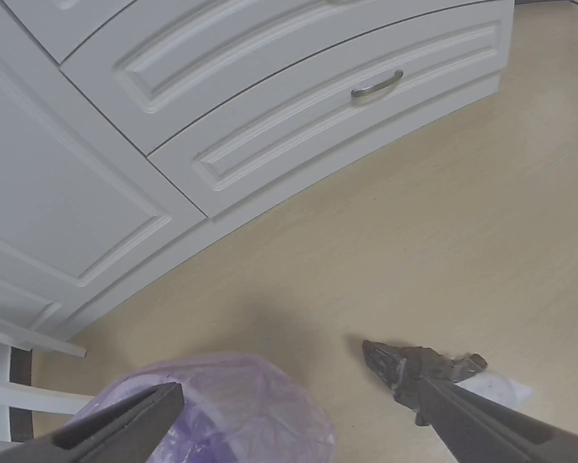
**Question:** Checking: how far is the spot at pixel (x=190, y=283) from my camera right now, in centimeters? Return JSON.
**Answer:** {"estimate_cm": 55.7}

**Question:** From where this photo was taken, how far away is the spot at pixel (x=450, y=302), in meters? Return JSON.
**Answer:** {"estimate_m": 0.351}

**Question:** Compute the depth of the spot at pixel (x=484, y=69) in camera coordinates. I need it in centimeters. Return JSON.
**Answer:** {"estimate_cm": 45.6}

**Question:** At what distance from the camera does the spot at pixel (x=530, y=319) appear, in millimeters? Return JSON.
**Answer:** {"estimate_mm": 286}

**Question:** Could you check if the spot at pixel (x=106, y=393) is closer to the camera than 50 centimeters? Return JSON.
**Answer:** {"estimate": true}

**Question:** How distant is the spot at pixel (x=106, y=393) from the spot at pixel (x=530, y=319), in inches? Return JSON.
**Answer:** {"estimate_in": 22.2}

